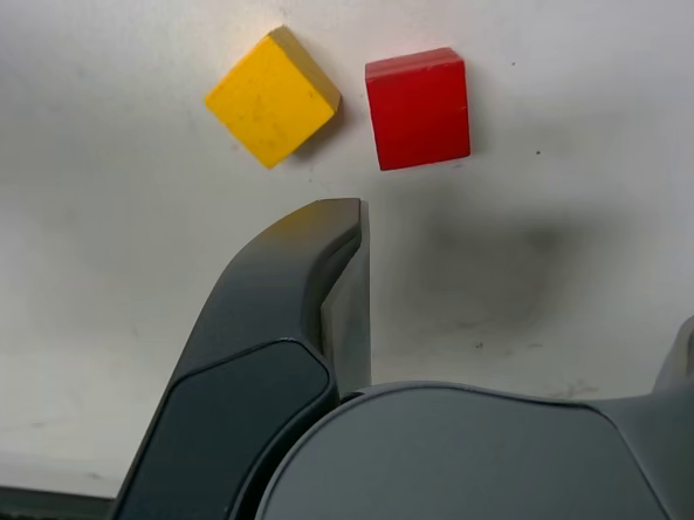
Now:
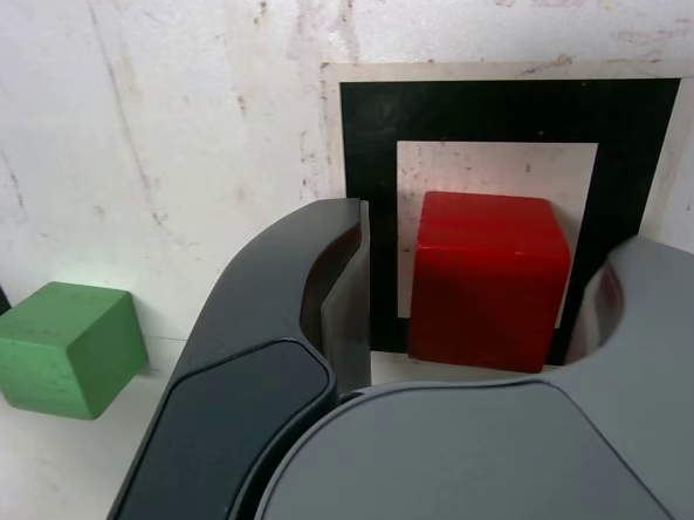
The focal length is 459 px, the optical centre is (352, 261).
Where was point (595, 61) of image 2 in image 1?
out of view
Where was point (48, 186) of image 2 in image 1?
out of view
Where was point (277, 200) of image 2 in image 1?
out of view
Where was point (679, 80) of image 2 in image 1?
out of view
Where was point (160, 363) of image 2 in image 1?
out of view
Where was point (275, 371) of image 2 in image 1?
on the gripper
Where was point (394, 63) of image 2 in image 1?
out of view
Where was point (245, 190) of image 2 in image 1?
out of view
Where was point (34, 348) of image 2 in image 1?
out of view
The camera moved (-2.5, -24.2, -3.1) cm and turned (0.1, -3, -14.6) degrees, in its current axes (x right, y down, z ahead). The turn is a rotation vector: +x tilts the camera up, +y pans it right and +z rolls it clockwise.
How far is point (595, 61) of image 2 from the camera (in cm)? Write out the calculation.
Match in image 1: out of view, so can't triangulate
Depth ~ 12.5 cm
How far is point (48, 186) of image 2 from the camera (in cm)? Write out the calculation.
Match in image 1: out of view, so can't triangulate
Depth ~ 18.0 cm
